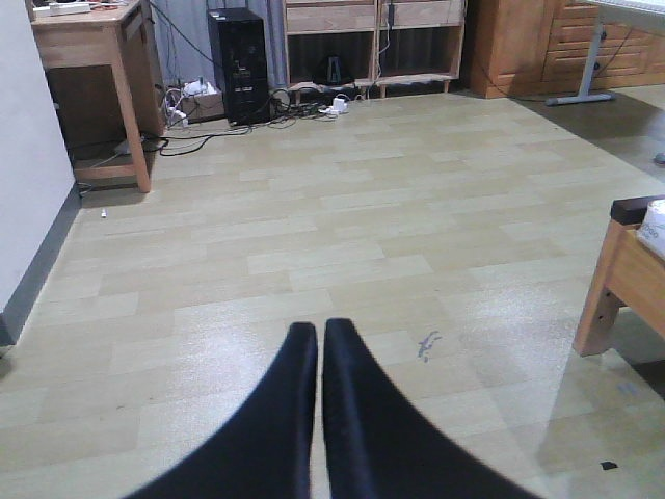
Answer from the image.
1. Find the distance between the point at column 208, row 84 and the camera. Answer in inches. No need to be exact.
126 in
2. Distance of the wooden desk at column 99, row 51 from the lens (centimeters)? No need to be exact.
199 cm
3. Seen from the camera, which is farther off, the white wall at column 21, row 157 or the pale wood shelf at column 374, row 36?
The pale wood shelf
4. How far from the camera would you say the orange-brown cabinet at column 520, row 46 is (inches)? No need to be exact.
128 in
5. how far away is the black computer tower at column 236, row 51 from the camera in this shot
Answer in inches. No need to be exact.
113 in
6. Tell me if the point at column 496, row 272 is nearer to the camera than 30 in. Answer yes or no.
No
